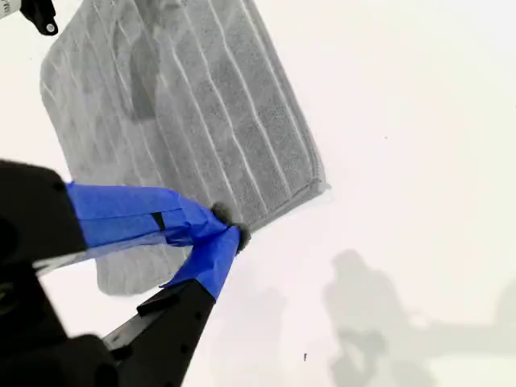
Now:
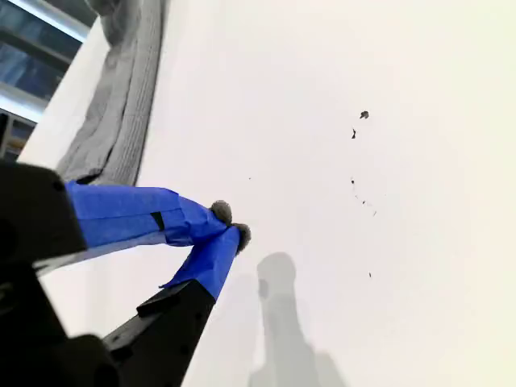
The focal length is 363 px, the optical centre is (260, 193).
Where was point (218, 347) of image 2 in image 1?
[397, 282]
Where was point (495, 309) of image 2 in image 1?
out of view
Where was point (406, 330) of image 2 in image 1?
out of view
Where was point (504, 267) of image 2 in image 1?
out of view
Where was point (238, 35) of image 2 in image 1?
out of view
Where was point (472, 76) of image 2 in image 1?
out of view
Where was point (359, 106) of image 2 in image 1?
out of view
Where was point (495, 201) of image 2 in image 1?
out of view
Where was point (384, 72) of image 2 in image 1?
out of view
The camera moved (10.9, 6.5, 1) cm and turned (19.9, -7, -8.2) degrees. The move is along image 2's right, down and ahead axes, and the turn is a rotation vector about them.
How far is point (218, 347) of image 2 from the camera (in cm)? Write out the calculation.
Same point in image 1: (397, 282)
Lens distortion: small
With the camera's turn undone = (397, 282) rotated by (-19.9, 7, 8.2) degrees = (454, 475)
Parallax in x = 454 - 218 = 236 px
Pixels from centre = 454 - 260 = 194 px
Depth = (focal length * move right - pixels from centre * move ahead) / parallax = (363 * 10.9 - 194 * 1) / 236 = (3956.7 - 194) / 236 = 3762.7 / 236 = 15.9 cm
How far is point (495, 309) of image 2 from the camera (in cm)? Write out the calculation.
Same point in image 1: out of view, so can't triangulate
Depth by eye ≈ 9.8 cm
